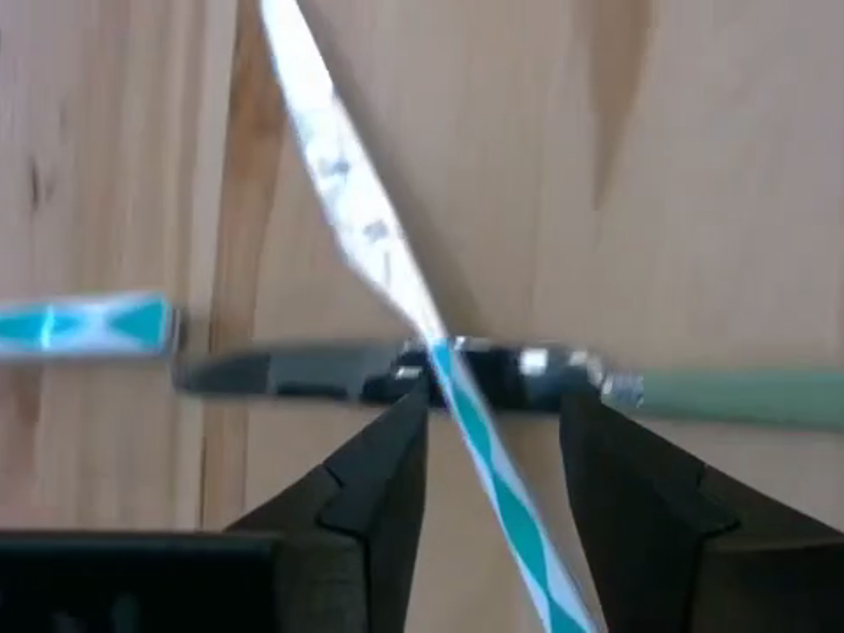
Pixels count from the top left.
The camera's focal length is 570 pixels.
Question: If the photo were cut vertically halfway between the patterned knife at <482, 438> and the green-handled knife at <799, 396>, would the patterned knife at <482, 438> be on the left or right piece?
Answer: Left.

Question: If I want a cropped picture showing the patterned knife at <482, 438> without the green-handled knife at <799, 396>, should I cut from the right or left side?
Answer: Right.

